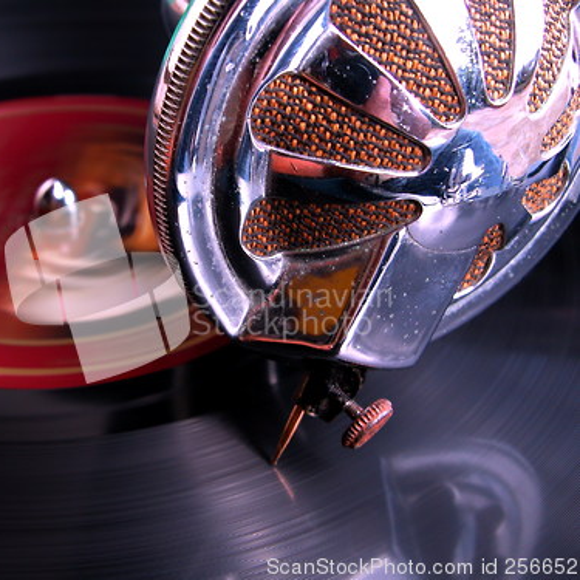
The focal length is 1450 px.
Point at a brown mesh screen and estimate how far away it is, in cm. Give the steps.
Position in the image: (319, 223)
Edges: (242, 232), (419, 214)
Apparent size = √((419 - 242)² + (232 - 214)²) = 178 px
Physical size ≈ 2.5 cm
Depth = focal length × physical size / apparent size = 1450 × 2.5 / 178 = 20.4 cm
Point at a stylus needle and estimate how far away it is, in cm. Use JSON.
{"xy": [288, 432], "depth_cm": 21.8}
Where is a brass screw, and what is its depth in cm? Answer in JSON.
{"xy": [364, 421], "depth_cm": 21.2}
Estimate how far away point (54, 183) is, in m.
0.28
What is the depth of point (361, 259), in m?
0.21
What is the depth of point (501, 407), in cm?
22.9
